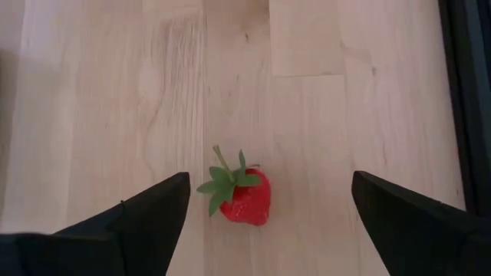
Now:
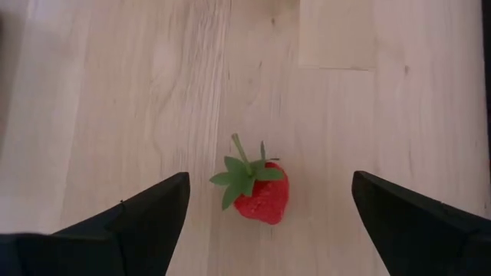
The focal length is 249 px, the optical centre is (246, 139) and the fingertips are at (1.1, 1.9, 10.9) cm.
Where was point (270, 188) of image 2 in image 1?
[251, 193]
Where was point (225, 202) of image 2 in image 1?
[211, 209]
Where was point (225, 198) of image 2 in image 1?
[211, 205]
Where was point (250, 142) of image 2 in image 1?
[232, 150]
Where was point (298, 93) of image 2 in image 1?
[274, 101]
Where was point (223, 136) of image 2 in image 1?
[208, 147]
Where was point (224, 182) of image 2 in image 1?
[209, 190]
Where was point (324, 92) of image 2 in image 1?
[298, 98]
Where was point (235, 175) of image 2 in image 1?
[220, 183]
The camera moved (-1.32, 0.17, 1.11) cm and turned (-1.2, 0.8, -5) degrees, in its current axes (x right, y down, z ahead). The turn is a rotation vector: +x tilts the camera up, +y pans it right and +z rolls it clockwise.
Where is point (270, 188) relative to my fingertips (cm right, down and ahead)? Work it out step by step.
In image 1: (251, 193)
Lens distortion: small
With the camera's turn undone = (251, 193) rotated by (1.2, -0.8, 5) degrees = (243, 188)
Shift in x = 243 − 270 = -27 px
Pixels from centre = 243 − 246 = -3 px
Depth = (focal length × move right − pixels from centre × move ahead) / shift = (249 × (-1.32) − (-3) × 1.11) / (-27) = (-328.68 − (-3.33)) / (-27) = -325.35 / (-27) = 12.1 cm
Right of the camera = (x − centre x) × depth / focal length = (270 − 246) × 12.1 / 249 = 1.2 cm
Down from the camera = (y − centre y) × depth / focal length = (188 − 139) × 12.1 / 249 = 2.4 cm
Offset = (right, down, depth) − fingertips = (1.2, 2.4, 12.1) − (1.1, 1.9, 10.9) = (0.1, 0.5, 1.2) cm
Between the fingers? maybe
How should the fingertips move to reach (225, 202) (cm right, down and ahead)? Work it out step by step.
In image 1: (211, 209)
Lens distortion: small
With the camera's turn undone = (211, 209) rotated by (1.2, -0.8, 5) degrees = (202, 200)
Shift in x = 202 − 225 = -23 px
Pixels from centre = 202 − 246 = -44 px
Depth = (focal length × move right − pixels from centre × move ahead) / shift = (249 × (-1.32) − (-44) × 1.11) / (-23) = (-328.68 − (-48.84)) / (-23) = -279.84 / (-23) = 12.2 cm
Right of the camera = (x − centre x) × depth / focal length = (225 − 246) × 12.2 / 249 = -1.0 cm
Down from the camera = (y − centre y) × depth / focal length = (202 − 139) × 12.2 / 249 = 3.1 cm
Offset = (right, down, depth) − fingertips = (-1.0, 3.1, 12.2) − (1.1, 1.9, 10.9) = (-2.1, 1.2, 1.3) cm
Between the fingers? maybe
